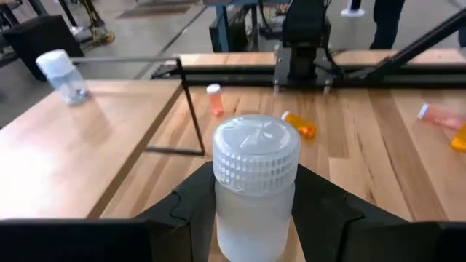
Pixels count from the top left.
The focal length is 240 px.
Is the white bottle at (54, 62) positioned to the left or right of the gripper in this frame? Left.
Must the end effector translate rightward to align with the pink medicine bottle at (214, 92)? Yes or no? No.
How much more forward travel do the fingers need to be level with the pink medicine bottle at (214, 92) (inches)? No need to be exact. 15 in.
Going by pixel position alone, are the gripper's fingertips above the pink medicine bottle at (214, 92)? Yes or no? No.
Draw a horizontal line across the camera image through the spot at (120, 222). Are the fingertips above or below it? Above.
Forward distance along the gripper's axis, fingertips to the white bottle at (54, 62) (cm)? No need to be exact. 20 cm.
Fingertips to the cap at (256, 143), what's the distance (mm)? 30 mm.
